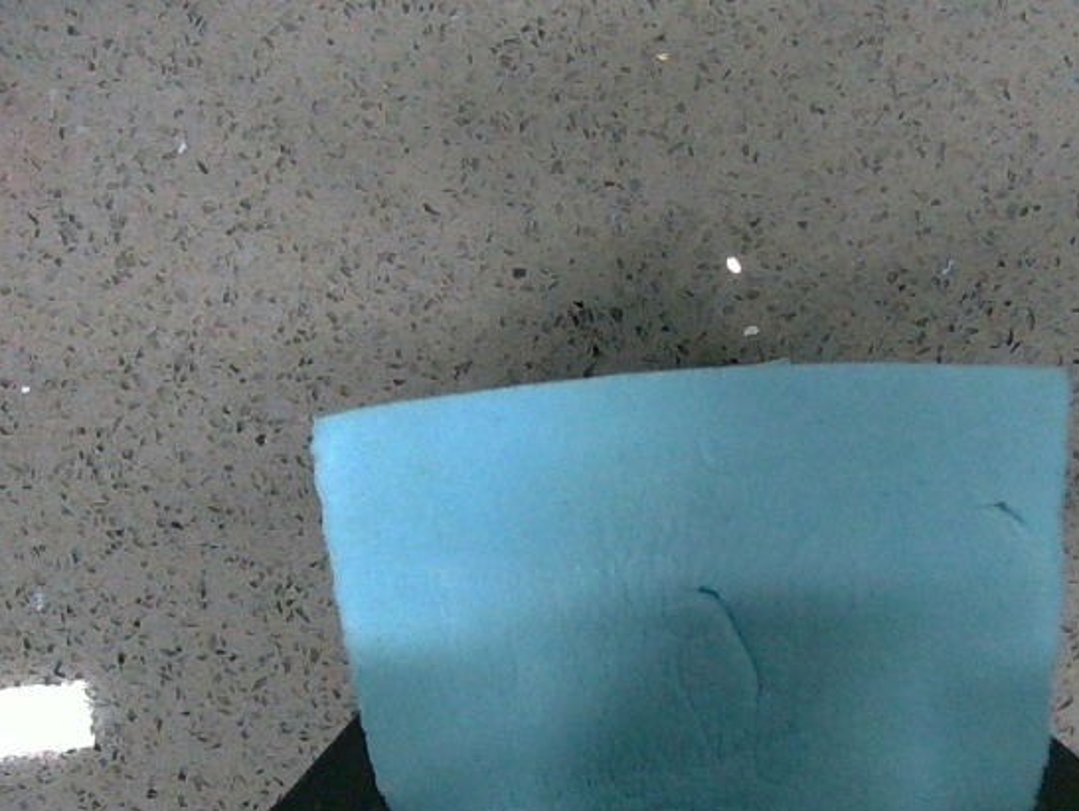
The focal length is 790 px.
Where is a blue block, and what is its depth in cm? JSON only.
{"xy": [702, 637], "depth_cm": 6.3}
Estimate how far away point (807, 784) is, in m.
0.064
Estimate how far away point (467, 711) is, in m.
0.066
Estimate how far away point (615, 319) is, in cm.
18.0
